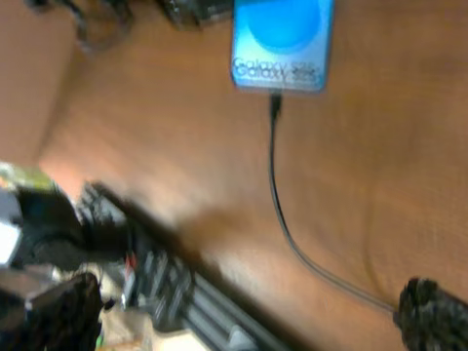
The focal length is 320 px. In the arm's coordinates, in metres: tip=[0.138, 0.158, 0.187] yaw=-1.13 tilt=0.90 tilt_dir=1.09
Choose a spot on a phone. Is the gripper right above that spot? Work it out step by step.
Phone: pixel (282, 27)
Where the gripper would land: (407, 269)
Offset right in the image ≈ -0.049 m
Offset up in the image ≈ 0.180 m
Image right, in the arm's axes = (cos(yaw), sin(yaw)) = (cos(-1.13), sin(-1.13)) = (0.427, -0.904)
Image up, in the arm's axes = (-sin(yaw), cos(yaw)) = (0.904, 0.427)
Move = offset right · image right + offset up · image up = -0.049 · (0.427, -0.904) + 0.180 · (0.904, 0.427) = (0.142, 0.121) m
New position = tip + move = (0.138, 0.158) + (0.142, 0.121) = (0.280, 0.279) m
Length of the move = √(0.142² + 0.121²) = 0.187 m
Lined up (within 0.02 m)? 0.187 ≥ 0.02, so no
